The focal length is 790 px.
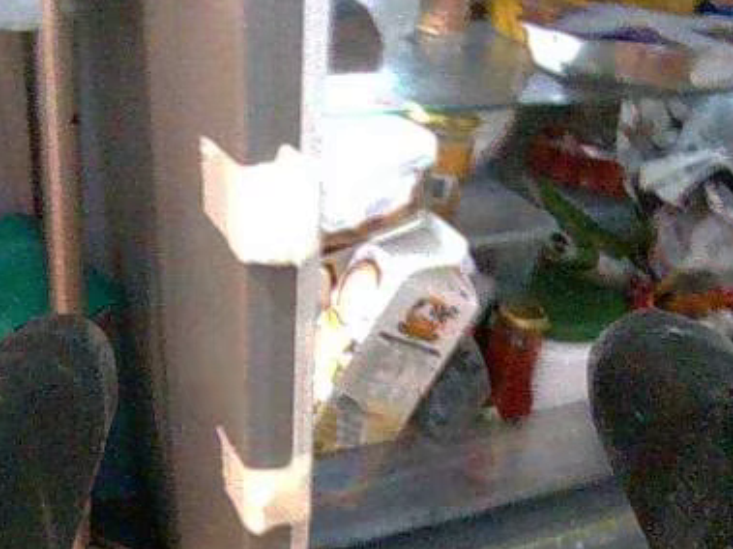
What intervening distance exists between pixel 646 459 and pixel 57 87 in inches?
15.94

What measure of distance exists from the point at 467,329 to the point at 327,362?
0.11 m

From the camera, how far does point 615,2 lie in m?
0.62

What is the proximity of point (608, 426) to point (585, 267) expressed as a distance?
580 millimetres

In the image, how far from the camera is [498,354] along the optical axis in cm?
62.4

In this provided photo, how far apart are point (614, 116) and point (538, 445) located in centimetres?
29.6

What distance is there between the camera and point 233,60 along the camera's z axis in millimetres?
284

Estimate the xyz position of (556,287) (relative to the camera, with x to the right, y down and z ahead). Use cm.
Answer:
(15.1, 1.1, 64.9)

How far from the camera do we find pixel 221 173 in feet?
1.04

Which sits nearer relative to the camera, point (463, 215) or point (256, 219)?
point (256, 219)

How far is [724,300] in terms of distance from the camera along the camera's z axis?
2.203ft

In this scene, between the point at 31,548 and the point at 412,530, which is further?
the point at 412,530

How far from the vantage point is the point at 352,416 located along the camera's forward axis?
0.57 metres

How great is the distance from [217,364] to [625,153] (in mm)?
463

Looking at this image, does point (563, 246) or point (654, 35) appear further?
point (563, 246)

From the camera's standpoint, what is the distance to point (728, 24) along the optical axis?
57.5cm

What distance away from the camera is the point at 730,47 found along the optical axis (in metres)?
0.51

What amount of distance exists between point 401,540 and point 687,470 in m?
0.59

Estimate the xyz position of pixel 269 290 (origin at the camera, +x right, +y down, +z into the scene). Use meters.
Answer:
(-0.040, 0.007, 0.324)

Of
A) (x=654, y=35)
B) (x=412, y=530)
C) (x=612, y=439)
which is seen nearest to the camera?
(x=612, y=439)

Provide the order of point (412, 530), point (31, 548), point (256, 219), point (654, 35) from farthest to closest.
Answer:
point (412, 530) → point (654, 35) → point (256, 219) → point (31, 548)

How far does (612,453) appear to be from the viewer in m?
0.10

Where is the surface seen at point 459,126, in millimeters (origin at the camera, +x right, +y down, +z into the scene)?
(69, -111, 613)
